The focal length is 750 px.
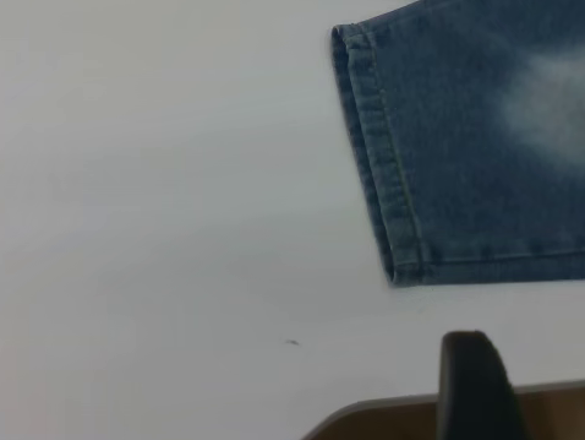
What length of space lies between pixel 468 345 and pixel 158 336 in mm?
299

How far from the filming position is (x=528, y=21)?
1.501 feet

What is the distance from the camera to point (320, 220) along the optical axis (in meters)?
0.420

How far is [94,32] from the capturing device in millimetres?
514

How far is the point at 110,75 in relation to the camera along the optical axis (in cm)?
49.3

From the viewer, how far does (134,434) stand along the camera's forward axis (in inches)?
14.76

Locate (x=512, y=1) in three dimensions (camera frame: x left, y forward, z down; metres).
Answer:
(-0.137, 0.465, -0.137)

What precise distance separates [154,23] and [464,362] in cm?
44.8

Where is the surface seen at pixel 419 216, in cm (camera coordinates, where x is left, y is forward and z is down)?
(-6.9, 40.4, -0.2)

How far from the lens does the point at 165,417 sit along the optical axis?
1.236 feet

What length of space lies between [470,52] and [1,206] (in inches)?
11.53

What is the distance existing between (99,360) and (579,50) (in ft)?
1.065

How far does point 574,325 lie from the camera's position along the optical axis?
36.7 cm

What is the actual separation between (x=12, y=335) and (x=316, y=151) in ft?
0.638

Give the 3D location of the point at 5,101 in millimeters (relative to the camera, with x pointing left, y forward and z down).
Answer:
(182, 491, -76)

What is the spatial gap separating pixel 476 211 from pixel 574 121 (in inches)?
3.15

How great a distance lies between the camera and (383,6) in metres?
0.493

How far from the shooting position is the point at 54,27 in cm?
52.0
